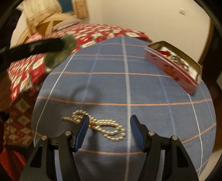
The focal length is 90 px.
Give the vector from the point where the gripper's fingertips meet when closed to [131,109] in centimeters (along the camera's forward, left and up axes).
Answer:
(2.1, -4.1, 1.0)

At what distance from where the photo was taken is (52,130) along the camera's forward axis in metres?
0.126

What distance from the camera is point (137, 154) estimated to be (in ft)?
0.337

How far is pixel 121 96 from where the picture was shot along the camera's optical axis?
168 millimetres

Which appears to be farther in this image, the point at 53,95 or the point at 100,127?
the point at 53,95

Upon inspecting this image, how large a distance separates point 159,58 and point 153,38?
53.05 inches

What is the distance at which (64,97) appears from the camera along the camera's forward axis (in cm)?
17.1

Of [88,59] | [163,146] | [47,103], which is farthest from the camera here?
[88,59]

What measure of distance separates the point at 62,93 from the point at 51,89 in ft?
0.133

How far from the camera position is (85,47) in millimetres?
297

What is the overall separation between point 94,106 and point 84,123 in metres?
0.066

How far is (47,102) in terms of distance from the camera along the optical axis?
6.29 inches

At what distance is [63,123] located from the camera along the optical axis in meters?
0.138

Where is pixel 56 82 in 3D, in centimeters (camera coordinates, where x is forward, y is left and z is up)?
(19.5, 13.7, 3.3)

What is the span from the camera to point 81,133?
0.080m

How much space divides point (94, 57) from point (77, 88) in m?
0.123

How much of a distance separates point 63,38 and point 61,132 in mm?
148

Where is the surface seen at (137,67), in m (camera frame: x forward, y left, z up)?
(0.218, -0.082, 0.077)

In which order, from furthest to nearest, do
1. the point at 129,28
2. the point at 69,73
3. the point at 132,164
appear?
the point at 129,28, the point at 69,73, the point at 132,164

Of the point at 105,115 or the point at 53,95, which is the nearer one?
the point at 105,115

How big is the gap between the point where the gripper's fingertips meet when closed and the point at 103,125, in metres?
0.018

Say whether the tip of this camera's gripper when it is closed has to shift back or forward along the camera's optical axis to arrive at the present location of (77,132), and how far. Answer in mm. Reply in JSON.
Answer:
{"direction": "back", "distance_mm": 53}

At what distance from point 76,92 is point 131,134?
0.455ft

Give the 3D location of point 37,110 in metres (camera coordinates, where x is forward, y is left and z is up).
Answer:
(0.148, 0.168, -0.037)

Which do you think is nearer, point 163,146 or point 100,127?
point 163,146

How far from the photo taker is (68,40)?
7.7 cm

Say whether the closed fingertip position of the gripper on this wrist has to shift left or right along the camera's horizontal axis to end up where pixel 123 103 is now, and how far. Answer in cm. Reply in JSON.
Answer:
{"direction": "right", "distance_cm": 2.9}
